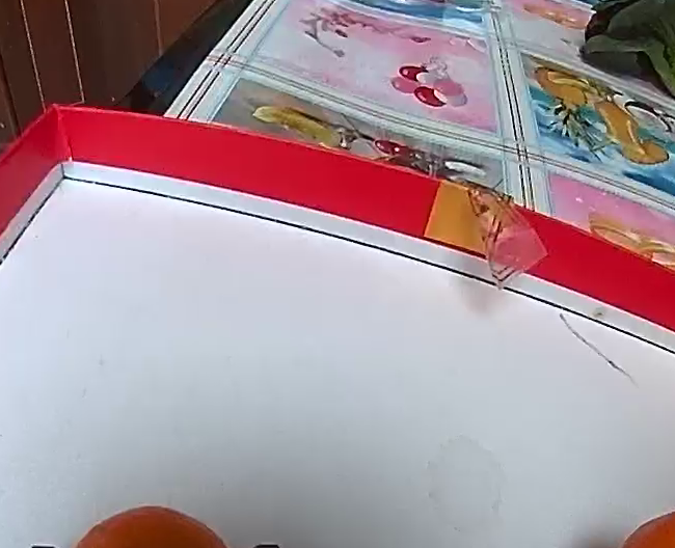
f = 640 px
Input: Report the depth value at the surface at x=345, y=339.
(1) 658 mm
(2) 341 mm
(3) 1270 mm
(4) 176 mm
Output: (4) 176 mm
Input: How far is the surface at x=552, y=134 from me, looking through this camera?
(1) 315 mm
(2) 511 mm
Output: (1) 315 mm
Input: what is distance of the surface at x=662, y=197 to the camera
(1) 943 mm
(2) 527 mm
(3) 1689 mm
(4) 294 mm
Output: (4) 294 mm
